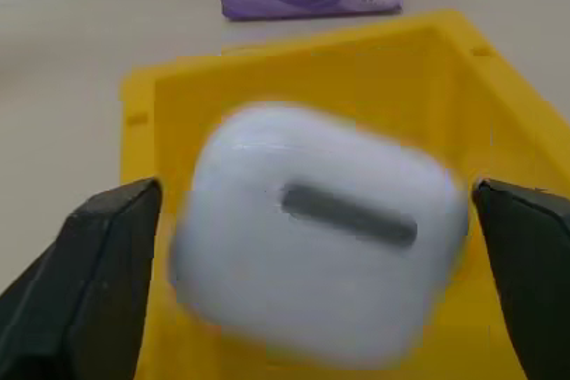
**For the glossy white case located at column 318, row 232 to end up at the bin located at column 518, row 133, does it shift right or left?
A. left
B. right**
B

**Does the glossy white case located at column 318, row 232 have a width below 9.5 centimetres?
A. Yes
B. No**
A

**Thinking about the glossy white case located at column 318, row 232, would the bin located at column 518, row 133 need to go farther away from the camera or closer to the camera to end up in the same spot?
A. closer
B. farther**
A

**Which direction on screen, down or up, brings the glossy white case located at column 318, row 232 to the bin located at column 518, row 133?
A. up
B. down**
A

